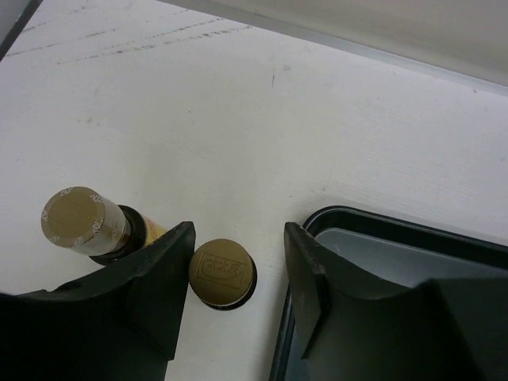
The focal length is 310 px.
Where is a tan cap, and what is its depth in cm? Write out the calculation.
Pixel: (223, 277)
Opposite edges: (199, 297), (246, 251)
Size in pixels = √((246 − 199)² + (297 − 251)²) = 66 px
Actual size ≈ 2.8 cm
Distance = focal length × actual size ÷ size in pixels = 310 × 2.8 ÷ 66 = 13.2 cm
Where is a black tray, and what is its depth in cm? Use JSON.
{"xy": [406, 253], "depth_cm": 28.7}
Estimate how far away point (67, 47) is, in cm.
34.5
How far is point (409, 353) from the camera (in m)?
0.04
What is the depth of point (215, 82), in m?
0.34
